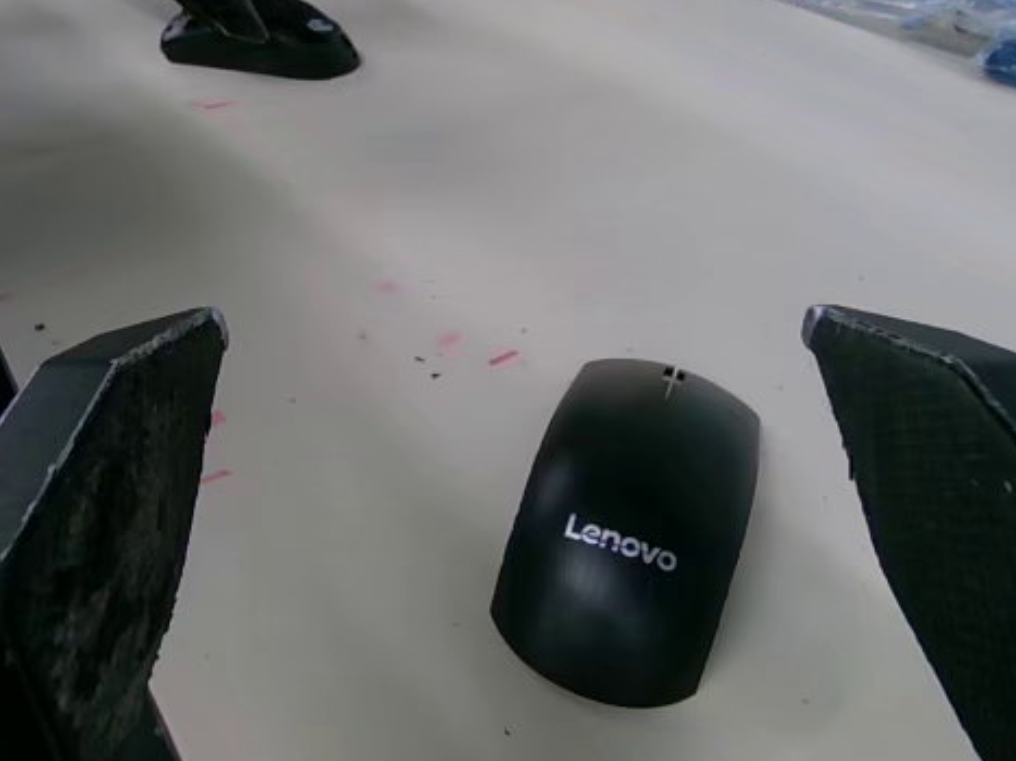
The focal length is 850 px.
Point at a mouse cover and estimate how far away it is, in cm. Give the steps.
Position in the image: (629, 527)
Endpoints: (522, 499), (736, 565)
Apparent span = √((736 − 522)² + (565 − 499)²) = 224 px
Real span ≈ 5.1 cm
Depth = focal length × real span / apparent span = 850 × 5.1 / 224 = 19.4 cm
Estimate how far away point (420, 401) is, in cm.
25.5
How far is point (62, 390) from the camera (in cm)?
7.0
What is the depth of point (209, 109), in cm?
40.8
